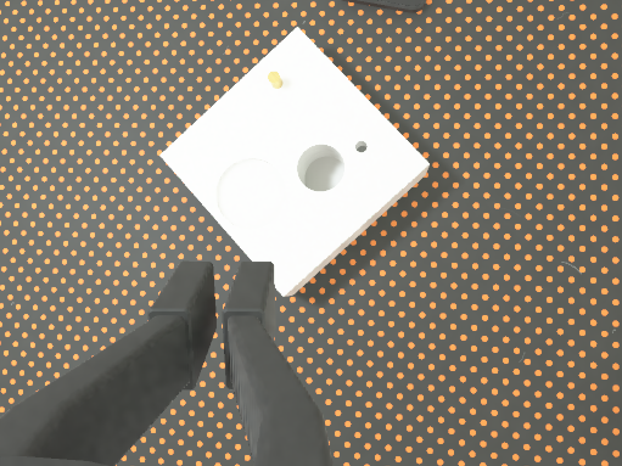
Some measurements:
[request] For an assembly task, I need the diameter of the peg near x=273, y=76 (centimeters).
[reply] 0.8 centimetres
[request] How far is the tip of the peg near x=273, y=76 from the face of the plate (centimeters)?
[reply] 1.2 centimetres
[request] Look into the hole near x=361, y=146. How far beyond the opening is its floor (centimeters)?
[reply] 1.5 centimetres
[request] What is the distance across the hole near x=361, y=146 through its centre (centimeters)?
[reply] 0.8 centimetres
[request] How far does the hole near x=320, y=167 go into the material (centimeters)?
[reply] 3.9 centimetres
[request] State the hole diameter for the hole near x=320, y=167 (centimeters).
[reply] 3.2 centimetres
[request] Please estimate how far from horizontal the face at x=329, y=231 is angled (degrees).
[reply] 0 degrees
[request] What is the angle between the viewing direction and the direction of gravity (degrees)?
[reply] 9 degrees
